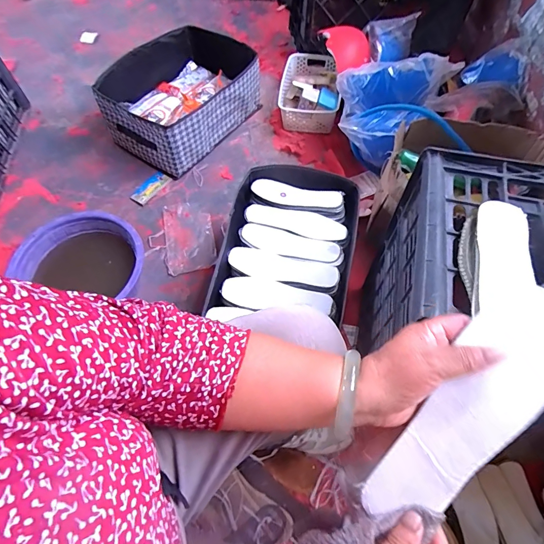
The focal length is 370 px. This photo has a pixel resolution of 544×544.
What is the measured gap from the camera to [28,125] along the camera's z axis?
127.3 centimetres

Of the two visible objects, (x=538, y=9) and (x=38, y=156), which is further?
(x=38, y=156)

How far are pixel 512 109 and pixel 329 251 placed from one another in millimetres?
722

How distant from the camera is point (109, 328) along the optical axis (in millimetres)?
286

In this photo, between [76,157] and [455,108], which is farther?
[76,157]

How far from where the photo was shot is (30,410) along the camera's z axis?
8.59 inches

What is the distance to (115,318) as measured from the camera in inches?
11.97

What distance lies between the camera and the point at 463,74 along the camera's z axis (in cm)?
105.3

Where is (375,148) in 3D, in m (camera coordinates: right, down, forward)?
(0.286, -0.340, 0.993)

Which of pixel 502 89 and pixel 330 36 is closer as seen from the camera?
pixel 502 89

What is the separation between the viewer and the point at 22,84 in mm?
1399

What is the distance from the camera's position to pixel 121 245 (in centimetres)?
105.7

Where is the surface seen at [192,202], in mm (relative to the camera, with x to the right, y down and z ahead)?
(-229, -202, 1071)

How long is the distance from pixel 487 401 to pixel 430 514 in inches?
3.89

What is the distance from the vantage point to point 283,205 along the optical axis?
34.97 inches

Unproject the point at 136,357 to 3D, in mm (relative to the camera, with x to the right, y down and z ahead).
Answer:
(-109, 69, 300)

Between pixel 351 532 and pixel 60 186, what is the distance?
1.22 metres

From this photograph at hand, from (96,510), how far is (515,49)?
1.34 metres

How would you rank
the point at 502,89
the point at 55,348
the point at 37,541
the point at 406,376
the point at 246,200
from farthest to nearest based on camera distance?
the point at 502,89 > the point at 246,200 > the point at 406,376 > the point at 55,348 > the point at 37,541

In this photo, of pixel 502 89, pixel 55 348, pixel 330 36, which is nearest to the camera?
pixel 55 348

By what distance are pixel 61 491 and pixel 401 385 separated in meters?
0.24

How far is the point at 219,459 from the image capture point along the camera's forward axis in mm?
405

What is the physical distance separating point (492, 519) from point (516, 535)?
0.06m
